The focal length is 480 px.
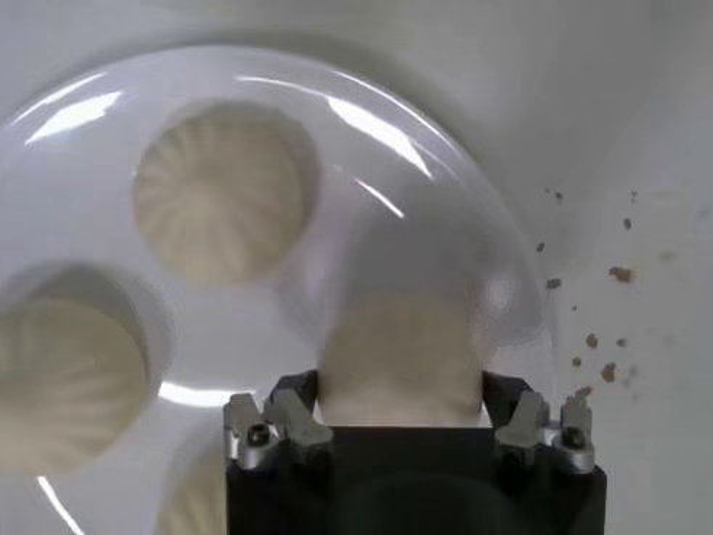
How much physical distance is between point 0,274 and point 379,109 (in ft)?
0.66

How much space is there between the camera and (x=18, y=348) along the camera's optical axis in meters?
0.22

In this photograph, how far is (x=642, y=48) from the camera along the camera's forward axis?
266mm

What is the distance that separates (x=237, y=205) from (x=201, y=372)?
0.09 meters

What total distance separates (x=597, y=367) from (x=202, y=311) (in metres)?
0.22

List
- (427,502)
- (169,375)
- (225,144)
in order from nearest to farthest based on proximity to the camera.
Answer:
1. (427,502)
2. (225,144)
3. (169,375)

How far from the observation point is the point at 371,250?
9.99 inches

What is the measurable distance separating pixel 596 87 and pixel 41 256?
0.31m

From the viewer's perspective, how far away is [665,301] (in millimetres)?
266

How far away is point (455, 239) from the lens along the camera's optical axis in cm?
25.2

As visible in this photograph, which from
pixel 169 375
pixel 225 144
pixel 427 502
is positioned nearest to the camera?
pixel 427 502

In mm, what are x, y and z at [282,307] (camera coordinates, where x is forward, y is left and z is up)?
(253, 39, -21)

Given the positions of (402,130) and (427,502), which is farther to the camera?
(402,130)

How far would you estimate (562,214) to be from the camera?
0.865ft

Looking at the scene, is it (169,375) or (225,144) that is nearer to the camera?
(225,144)

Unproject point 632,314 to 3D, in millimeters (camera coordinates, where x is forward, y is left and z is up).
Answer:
(265, -158, -27)

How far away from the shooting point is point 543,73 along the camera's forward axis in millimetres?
264

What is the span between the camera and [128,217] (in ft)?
0.81

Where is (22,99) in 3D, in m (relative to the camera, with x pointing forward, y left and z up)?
(0.253, 0.173, 0.087)

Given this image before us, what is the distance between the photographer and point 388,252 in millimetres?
254

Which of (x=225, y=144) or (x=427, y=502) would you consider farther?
(x=225, y=144)

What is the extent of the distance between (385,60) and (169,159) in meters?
0.12
